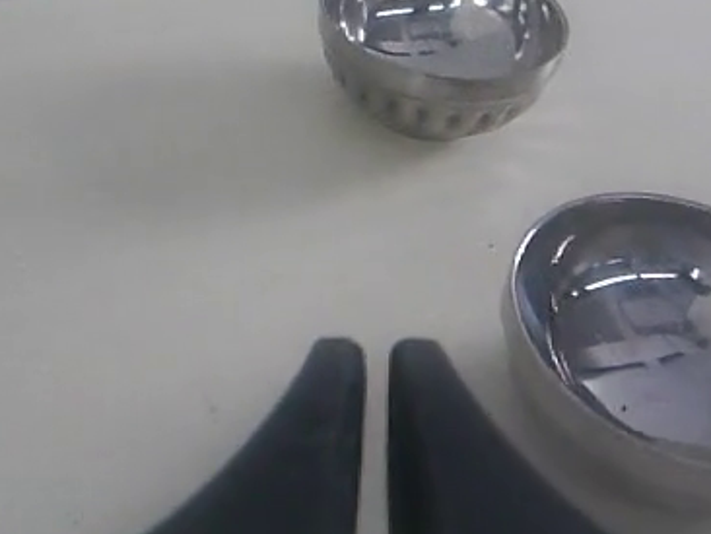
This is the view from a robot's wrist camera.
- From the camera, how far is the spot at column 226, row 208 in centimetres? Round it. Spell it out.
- Forty-nine centimetres.
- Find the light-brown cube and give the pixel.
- Not found.
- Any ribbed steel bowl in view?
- Yes.
